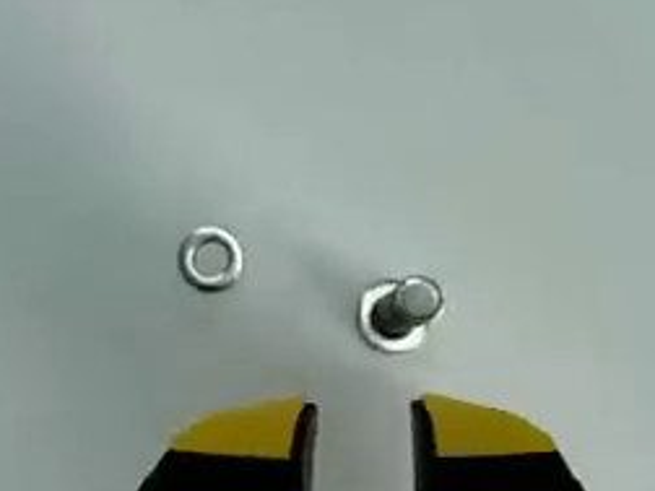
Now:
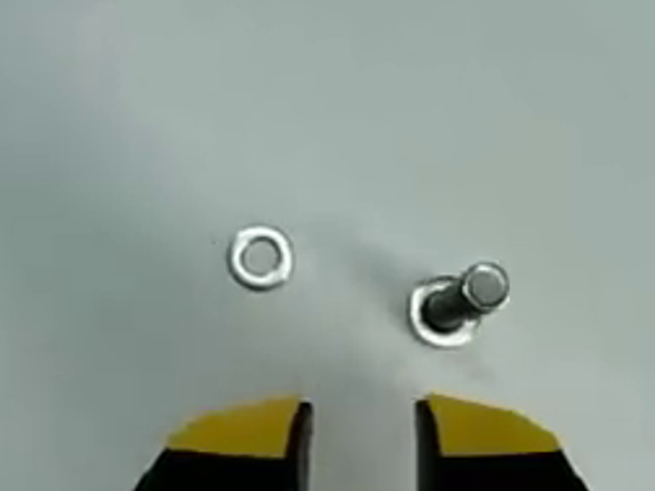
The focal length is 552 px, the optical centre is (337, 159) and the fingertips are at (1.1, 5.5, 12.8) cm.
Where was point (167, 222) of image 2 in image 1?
[130, 224]
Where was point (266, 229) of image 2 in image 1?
[217, 229]
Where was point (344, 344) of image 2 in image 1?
[295, 347]
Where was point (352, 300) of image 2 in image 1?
[303, 302]
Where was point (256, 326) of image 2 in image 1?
[208, 327]
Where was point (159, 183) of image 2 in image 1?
[118, 183]
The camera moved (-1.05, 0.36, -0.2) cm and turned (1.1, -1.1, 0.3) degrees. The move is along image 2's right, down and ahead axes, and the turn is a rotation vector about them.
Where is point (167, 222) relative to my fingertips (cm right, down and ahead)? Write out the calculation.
Same point in image 1: (130, 224)
Lens distortion: too large to triangulate
Depth ~ 16.4 cm
Right of the camera ~ -5.2 cm
Down from the camera ~ 1.9 cm
Offset = (right, down, depth) - fingertips = (-5.2, 1.9, 16.4) - (1.1, 5.5, 12.8) = (-6.3, -3.6, 3.6) cm
Between the fingers? no
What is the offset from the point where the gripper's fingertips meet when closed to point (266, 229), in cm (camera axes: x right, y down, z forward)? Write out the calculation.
Same point in image 1: (217, 229)
Lens distortion: small
Corrected for the turn = (217, 229) rotated by (-1.1, 1.1, -0.3) degrees = (228, 240)
Parallax in x = 228 - 266 = -38 px
Pixels from centre = 228 - 337 = -109 px
Depth = (focal length * move right - pixels from centre * move ahead) / parallax = (552 * (-1.05) - (-109) * (-0.2)) / (-38) = (-579.6 - 21.8) / (-38) = -601.4 / (-38) = 15.8 cm
Right of the camera = (x - centre x) * depth / focal length = (266 - 337) * 15.8 / 552 = -2.0 cm
Down from the camera = (y - centre y) * depth / focal length = (229 - 159) * 15.8 / 552 = 2.0 cm
Offset = (right, down, depth) - fingertips = (-2.0, 2.0, 15.8) - (1.1, 5.5, 12.8) = (-3.1, -3.5, 3.0) cm
Between the fingers? no
